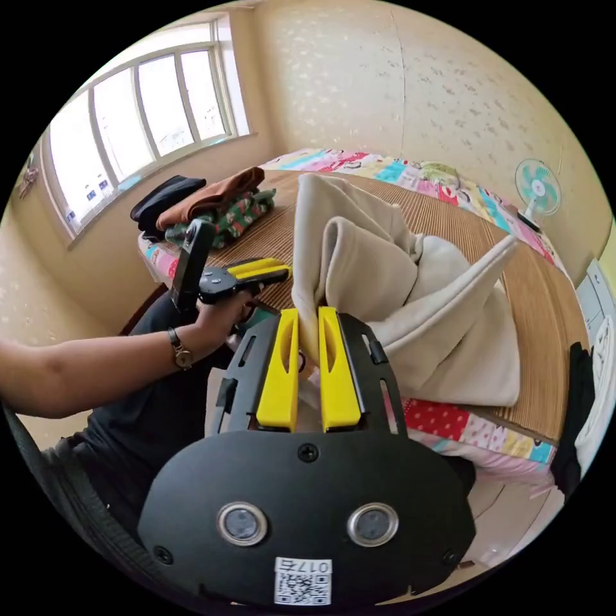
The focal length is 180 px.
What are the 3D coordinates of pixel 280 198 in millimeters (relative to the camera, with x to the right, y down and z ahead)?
(-113, -473, 644)

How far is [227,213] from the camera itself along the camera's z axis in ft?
1.405

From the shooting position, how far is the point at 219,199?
41.7 centimetres

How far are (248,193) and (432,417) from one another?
0.727 meters

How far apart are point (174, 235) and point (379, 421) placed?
66.8 cm

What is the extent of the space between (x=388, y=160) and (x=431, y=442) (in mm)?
1716

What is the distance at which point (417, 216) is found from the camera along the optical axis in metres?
0.517

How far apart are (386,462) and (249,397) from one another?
0.181ft

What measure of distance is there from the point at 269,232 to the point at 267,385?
50.6 cm

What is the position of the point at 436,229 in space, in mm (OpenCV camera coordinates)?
(425, -281, 468)

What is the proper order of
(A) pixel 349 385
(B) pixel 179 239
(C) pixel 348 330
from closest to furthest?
1. (A) pixel 349 385
2. (C) pixel 348 330
3. (B) pixel 179 239

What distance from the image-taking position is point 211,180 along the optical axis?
4.091ft

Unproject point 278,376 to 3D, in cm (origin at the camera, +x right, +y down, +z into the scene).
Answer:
(-1.3, 2.7, 7.5)

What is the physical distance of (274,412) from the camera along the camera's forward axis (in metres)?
0.062

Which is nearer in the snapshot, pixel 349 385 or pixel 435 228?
pixel 349 385

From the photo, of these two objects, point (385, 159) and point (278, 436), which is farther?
point (385, 159)

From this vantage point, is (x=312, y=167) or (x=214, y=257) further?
(x=312, y=167)

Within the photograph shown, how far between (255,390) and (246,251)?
447 mm

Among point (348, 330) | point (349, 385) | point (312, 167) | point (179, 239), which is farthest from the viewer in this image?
point (312, 167)

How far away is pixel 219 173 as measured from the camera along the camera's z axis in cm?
126.5

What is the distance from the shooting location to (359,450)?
0.145 feet

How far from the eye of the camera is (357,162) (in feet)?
3.203

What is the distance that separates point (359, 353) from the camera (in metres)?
0.085
